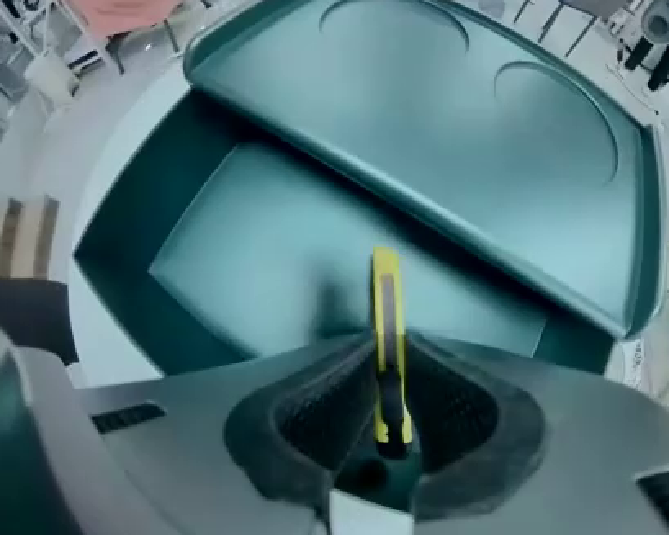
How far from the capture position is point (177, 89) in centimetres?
127.3

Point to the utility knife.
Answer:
(386, 346)

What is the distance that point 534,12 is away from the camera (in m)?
1.101

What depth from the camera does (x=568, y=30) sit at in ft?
3.441

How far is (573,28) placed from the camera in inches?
41.13

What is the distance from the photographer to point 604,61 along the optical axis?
977mm

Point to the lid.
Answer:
(453, 123)

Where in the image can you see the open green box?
[239,239]
